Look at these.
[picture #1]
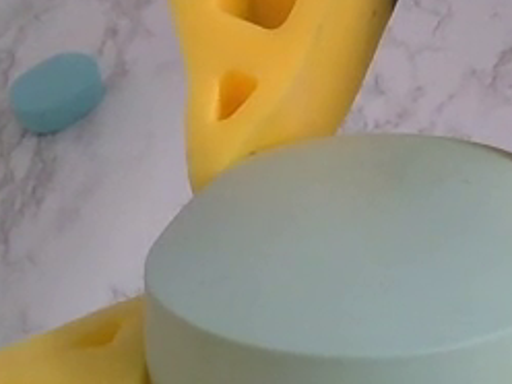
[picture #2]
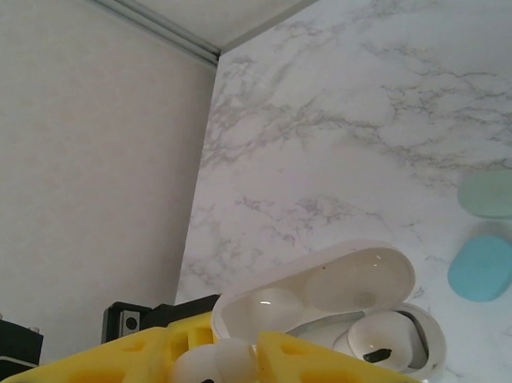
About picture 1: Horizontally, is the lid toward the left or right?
right
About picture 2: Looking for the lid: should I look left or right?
right
